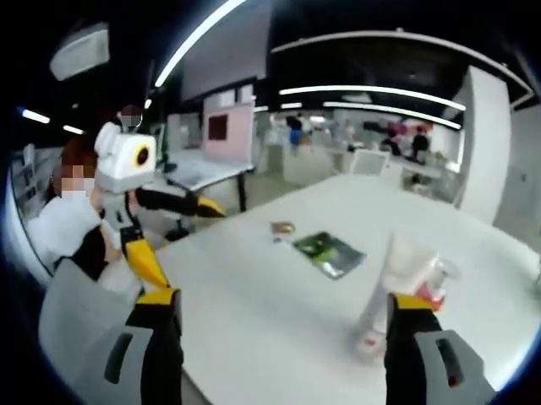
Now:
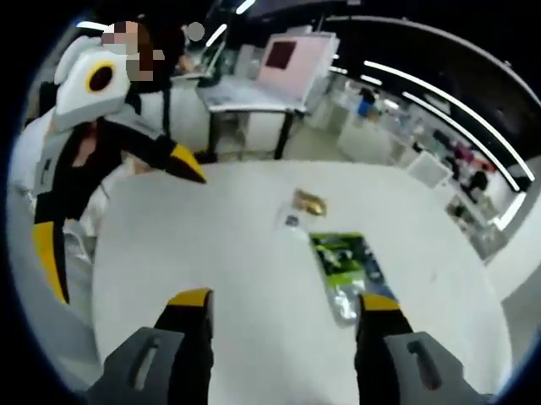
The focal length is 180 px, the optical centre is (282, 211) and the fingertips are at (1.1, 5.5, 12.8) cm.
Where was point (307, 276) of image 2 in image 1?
[300, 263]
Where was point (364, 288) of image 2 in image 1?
[340, 256]
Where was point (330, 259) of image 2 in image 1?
[309, 250]
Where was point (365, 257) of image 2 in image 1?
[332, 241]
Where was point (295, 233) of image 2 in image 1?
[282, 246]
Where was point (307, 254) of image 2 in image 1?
[294, 253]
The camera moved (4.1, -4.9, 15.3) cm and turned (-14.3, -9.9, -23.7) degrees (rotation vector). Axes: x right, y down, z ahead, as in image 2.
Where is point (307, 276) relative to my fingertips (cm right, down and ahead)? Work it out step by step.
Match in image 1: (300, 263)
Lens distortion: small
Corrected for the turn = (300, 263) rotated by (14.3, 9.9, 23.7) degrees = (317, 228)
Disparity in y = 228 - 276 = -48 px
Pixels from centre = 228 - 211 = 17 px
Depth = (focal length × move down - pixels from centre × move ahead) / disparity = (180 × (-4.9) - 17 × 15.3) / (-48) = (-882 - 260.1) / (-48) = -1142.1 / (-48) = 23.8 cm
Right of the camera ≈ 3.5 cm
Down from the camera ≈ 9.0 cm
Offset = (right, down, depth) - fingertips = (3.5, 9.0, 23.8) - (1.1, 5.5, 12.8) = (2.4, 3.5, 11.0) cm
Between the fingers? no
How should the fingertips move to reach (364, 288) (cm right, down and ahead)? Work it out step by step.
Match in image 1: (340, 256)
Lens distortion: too large to triangulate
Estimated depth ≈ 23.7 cm
Right of the camera ≈ 12.6 cm
Down from the camera ≈ 11.7 cm
Offset = (right, down, depth) - fingertips = (12.6, 11.7, 23.7) - (1.1, 5.5, 12.8) = (11.5, 6.2, 10.9) cm
Between the fingers? no
